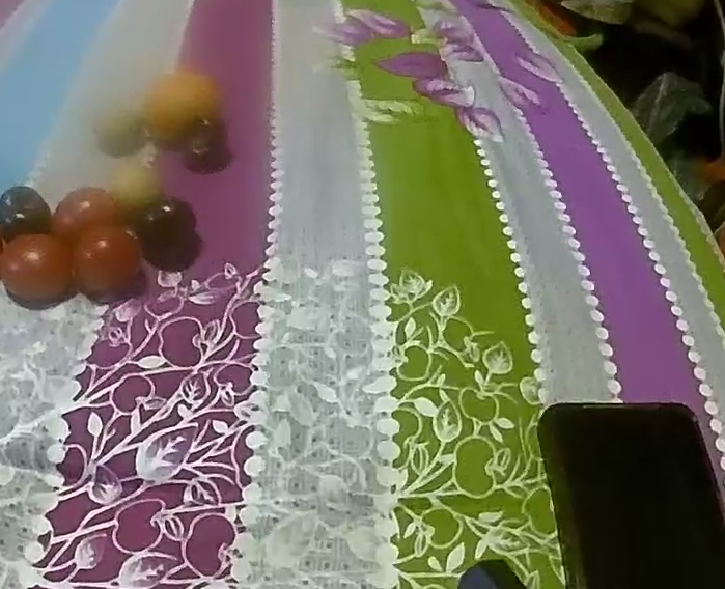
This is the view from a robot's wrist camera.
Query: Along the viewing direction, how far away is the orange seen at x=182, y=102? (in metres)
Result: Roughly 0.307 metres.
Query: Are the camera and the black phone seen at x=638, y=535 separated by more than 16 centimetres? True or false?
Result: true
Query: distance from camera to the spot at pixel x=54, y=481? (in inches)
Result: About 7.1 inches.
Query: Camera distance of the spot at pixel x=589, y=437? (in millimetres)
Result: Its depth is about 227 millimetres.
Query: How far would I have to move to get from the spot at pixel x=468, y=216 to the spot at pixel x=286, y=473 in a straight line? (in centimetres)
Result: Around 16.1 centimetres.
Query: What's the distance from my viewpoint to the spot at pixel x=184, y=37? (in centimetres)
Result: Somewhere near 41.0 centimetres.
